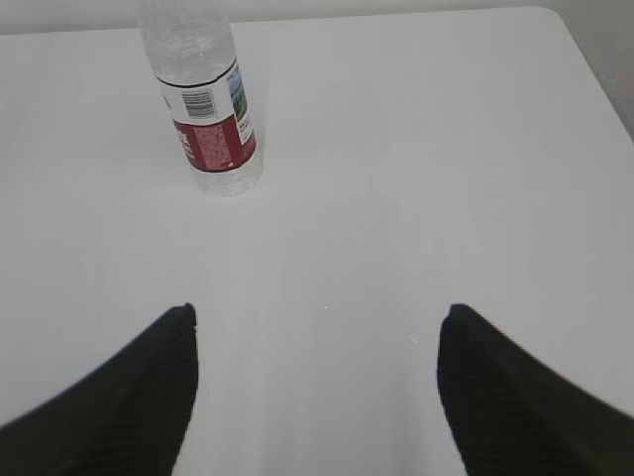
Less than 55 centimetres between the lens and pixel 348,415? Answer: yes
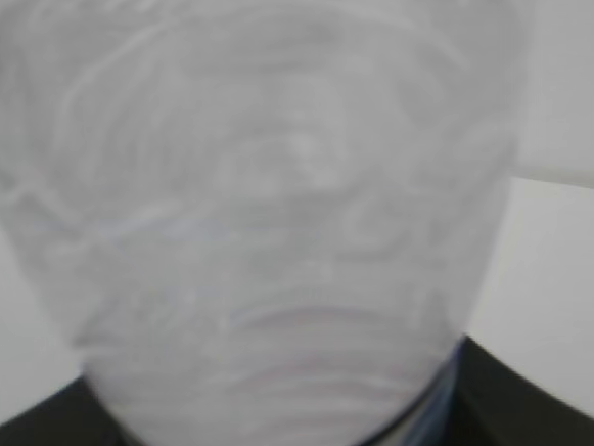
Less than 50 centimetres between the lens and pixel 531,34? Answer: yes
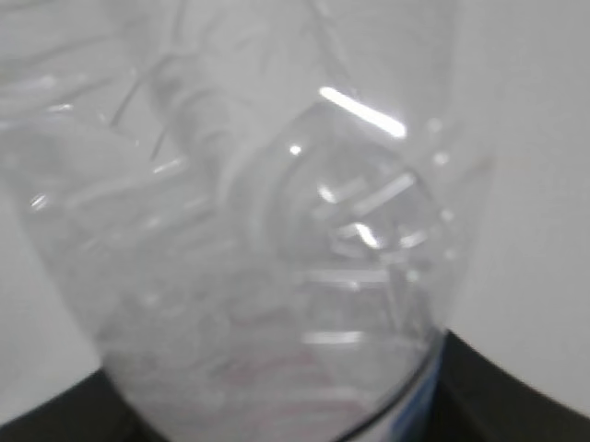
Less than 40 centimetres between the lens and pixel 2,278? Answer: yes
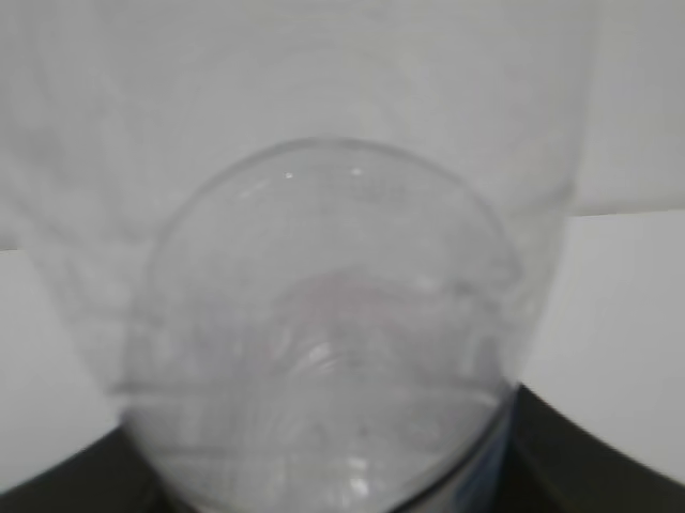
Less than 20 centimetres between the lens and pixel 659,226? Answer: no
